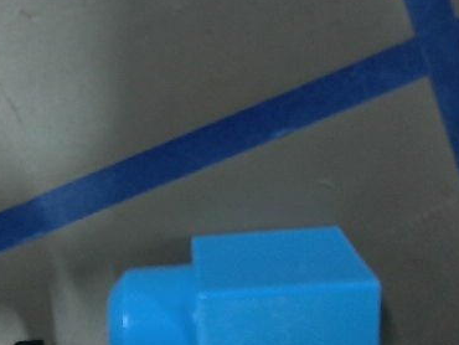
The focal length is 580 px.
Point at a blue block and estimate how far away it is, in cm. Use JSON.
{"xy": [257, 336], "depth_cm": 12.2}
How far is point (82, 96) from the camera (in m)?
0.14
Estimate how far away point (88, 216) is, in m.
0.15
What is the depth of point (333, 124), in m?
0.14
